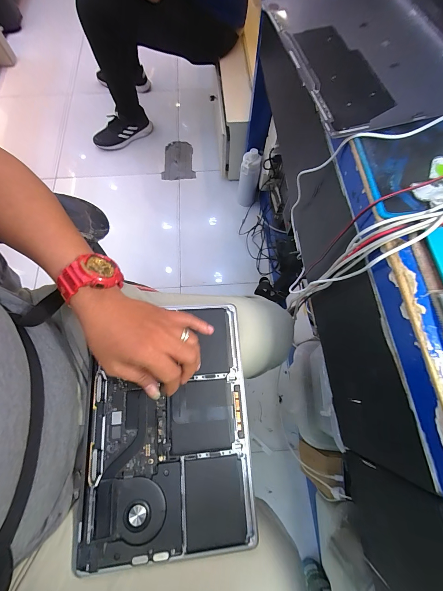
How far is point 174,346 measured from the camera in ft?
1.005

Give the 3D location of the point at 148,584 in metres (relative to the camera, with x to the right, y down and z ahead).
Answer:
(-0.083, 0.324, 0.308)

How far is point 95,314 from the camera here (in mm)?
285

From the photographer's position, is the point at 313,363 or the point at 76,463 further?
the point at 313,363

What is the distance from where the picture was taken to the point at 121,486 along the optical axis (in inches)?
12.86

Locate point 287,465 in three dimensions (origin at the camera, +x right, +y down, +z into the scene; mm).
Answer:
(214, 555, 888)

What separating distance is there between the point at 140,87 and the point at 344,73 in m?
1.548

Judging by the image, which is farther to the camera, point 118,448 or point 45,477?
point 118,448

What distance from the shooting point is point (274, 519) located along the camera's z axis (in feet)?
1.308

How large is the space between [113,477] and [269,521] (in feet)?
0.773

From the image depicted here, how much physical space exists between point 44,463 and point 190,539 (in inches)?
7.54

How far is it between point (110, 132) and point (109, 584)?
62.54 inches

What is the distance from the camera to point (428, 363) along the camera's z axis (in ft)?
0.752

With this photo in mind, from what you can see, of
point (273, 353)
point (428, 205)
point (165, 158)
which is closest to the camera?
point (428, 205)

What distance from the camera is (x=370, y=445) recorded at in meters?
0.381

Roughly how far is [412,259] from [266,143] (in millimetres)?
938

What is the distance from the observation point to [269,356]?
46.6cm

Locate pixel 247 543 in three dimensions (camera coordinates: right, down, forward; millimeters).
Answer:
(31, 297, 329)

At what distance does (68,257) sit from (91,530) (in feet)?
1.039

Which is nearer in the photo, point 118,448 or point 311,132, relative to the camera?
point 118,448

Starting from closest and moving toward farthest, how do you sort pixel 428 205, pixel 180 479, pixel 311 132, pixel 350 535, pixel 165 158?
pixel 428 205, pixel 180 479, pixel 350 535, pixel 311 132, pixel 165 158

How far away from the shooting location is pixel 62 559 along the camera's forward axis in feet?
1.000

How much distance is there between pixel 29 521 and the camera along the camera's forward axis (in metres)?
0.280
